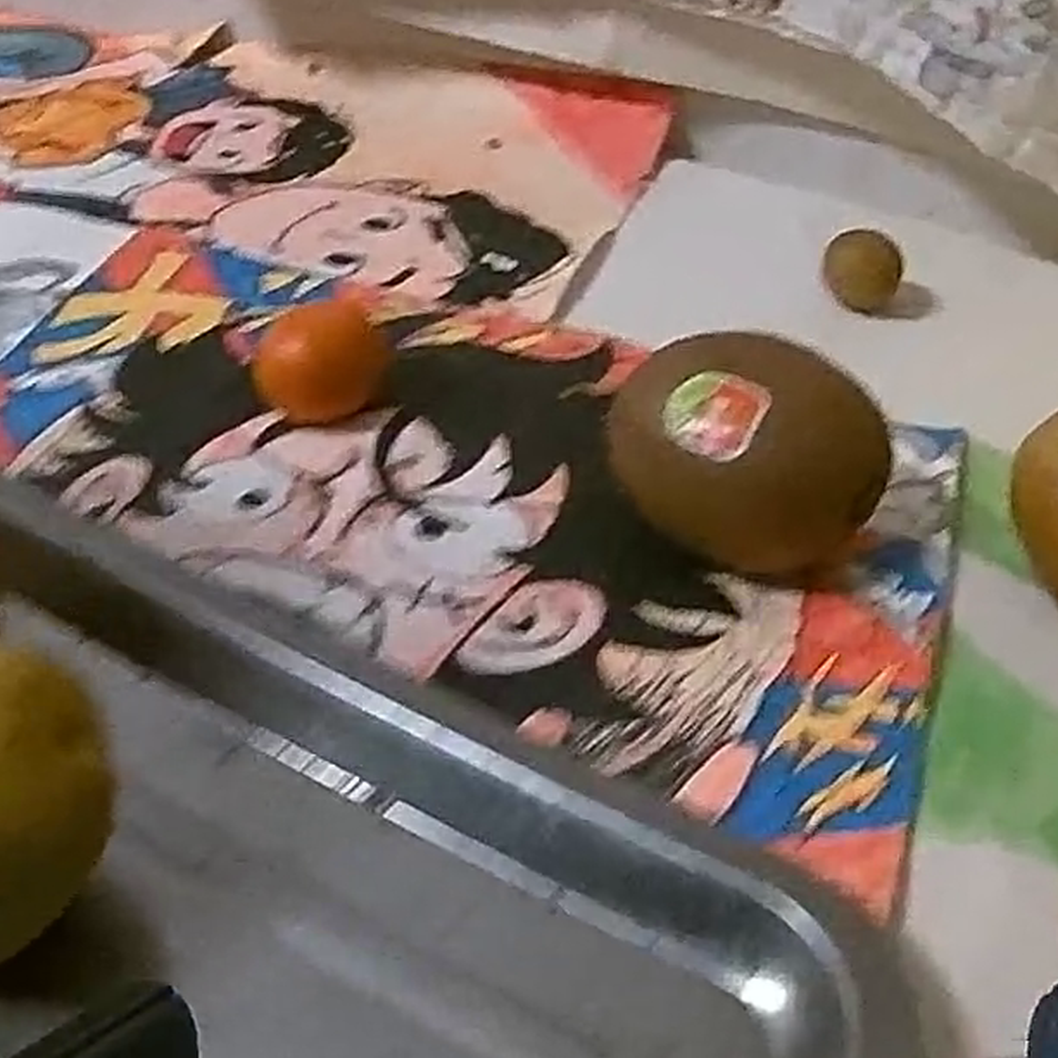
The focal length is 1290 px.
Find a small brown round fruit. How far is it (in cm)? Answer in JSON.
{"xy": [746, 447], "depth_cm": 27.5}
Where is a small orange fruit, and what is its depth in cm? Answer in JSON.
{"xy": [323, 354], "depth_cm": 31.4}
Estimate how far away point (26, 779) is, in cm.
18.2
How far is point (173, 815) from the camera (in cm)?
23.3
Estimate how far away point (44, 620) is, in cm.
26.6
